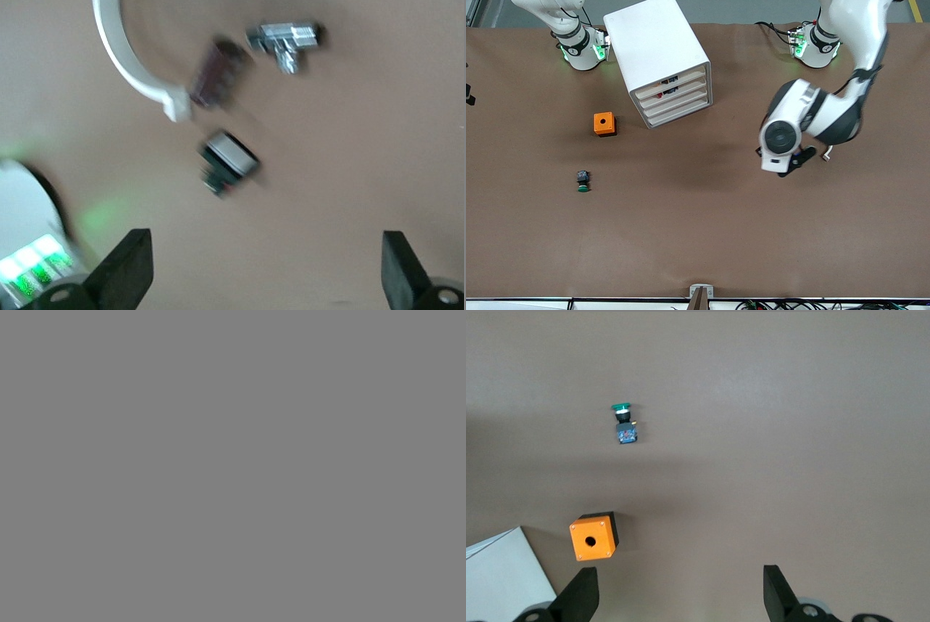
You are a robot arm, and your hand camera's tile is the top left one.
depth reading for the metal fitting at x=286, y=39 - 0.304m
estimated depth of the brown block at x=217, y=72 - 0.336m
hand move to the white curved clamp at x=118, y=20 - Left 0.168m / up 0.127m / forward 0.248m
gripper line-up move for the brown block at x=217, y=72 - Left 0.054m / up 0.074m
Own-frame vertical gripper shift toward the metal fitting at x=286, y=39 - Up
